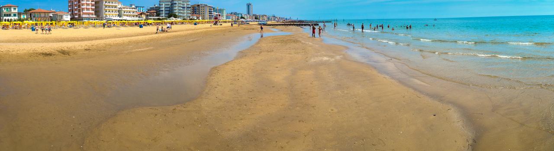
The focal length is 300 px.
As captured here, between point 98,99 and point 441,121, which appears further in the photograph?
point 98,99

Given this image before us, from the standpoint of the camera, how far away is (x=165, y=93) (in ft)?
24.1

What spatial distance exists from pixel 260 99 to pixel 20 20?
270 ft

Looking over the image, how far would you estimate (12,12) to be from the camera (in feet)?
250

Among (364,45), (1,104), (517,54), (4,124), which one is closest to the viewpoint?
(4,124)

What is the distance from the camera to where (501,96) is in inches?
286

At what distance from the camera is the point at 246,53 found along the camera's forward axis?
1633cm

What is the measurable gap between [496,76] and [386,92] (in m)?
5.20

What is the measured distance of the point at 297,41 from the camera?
26188 mm

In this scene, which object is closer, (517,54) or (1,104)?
(1,104)

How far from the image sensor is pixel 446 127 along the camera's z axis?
520 cm

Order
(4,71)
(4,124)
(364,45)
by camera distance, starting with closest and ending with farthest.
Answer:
(4,124) < (4,71) < (364,45)

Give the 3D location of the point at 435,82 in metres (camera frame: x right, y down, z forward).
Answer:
(4.84, 0.20, 9.04)

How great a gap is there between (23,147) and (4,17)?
95109mm

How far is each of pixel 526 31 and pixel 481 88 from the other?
50.4m

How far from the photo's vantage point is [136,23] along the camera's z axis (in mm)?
62406

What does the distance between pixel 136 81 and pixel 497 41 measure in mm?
30270

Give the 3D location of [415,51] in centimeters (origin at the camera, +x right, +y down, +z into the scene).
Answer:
(852, -145, 1820)

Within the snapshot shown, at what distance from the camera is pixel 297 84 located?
842 cm

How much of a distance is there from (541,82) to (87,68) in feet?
49.0

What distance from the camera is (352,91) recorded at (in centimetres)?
766

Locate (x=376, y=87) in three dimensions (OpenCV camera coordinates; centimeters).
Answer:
(275, 33, 816)

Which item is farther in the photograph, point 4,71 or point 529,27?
point 529,27
